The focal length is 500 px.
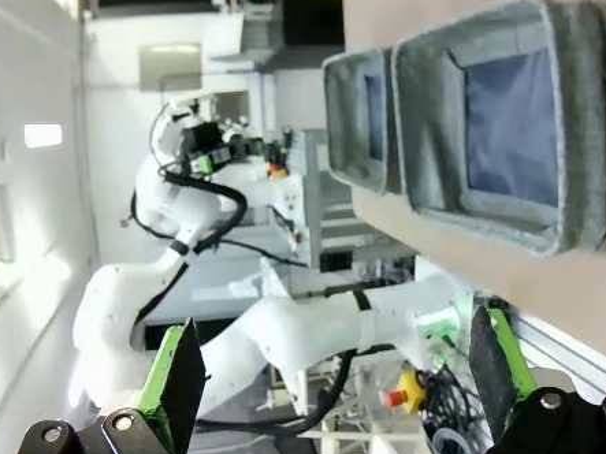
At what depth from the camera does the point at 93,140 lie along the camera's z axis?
18.065 feet

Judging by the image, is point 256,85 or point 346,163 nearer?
point 346,163

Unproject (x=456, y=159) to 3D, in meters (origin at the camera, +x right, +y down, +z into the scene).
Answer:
(0.197, -0.086, 0.619)

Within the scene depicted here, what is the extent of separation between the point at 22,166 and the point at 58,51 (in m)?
1.663

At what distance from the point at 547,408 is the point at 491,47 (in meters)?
0.512

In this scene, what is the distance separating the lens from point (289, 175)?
7.676 feet

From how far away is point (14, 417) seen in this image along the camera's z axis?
2.657m

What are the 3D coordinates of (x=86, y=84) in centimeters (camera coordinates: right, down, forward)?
(-258.1, -167.2, 542.1)

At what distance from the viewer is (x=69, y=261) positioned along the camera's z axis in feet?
14.567

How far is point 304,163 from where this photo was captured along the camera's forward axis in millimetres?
2262

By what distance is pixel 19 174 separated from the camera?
3.347 metres

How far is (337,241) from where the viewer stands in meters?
2.505

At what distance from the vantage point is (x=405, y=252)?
2.493 meters

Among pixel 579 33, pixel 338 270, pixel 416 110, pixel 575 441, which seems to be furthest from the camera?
pixel 338 270

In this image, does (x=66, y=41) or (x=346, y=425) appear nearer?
(x=346, y=425)

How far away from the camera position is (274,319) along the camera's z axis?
35.21 inches

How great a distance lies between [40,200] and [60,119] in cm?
111.1

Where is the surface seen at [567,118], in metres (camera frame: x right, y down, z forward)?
(0.204, -0.082, 0.344)

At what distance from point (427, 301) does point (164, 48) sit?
5492mm

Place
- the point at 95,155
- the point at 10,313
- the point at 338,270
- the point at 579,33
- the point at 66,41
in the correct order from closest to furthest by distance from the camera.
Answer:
the point at 579,33, the point at 338,270, the point at 10,313, the point at 66,41, the point at 95,155

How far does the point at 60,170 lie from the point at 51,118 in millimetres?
543

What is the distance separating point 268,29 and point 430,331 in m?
2.154

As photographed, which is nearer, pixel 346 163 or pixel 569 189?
pixel 569 189
